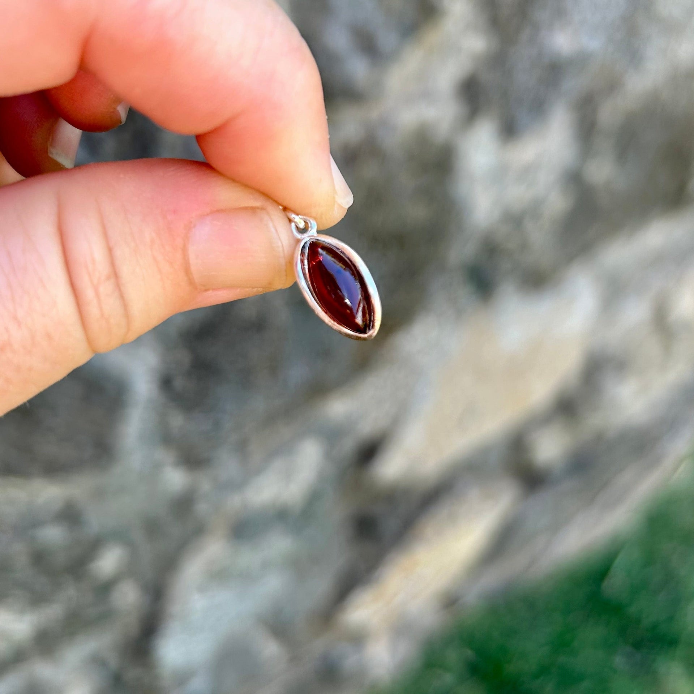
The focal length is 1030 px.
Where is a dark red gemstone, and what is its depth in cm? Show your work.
Position in the image: (338, 287)
Edges: (311, 240), (366, 332)
Size in pixels = sqrt((366 - 311)**2 + (332 - 240)**2) = 107 px
True size ~ 1.5 cm
Distance from the camera = focal length * true size / size in pixels = 1030 * 1.5 / 107 = 14.4 cm
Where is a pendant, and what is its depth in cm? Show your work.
Position in the image: (334, 282)
Edges: (286, 209), (372, 337)
Size in pixels = sqrt((372 - 286)**2 + (337 - 209)**2) = 154 px
True size ~ 2.1 cm
Distance from the camera = focal length * true size / size in pixels = 1030 * 2.1 / 154 = 14.0 cm
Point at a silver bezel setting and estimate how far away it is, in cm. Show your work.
Position in the image: (312, 299)
Edges: (301, 235), (375, 335)
Size in pixels = sqrt((375 - 301)**2 + (335 - 235)**2) = 124 px
True size ~ 1.7 cm
Distance from the camera = focal length * true size / size in pixels = 1030 * 1.7 / 124 = 14.1 cm
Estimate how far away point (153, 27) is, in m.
0.126
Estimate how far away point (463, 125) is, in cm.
16.0
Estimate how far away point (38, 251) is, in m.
0.126
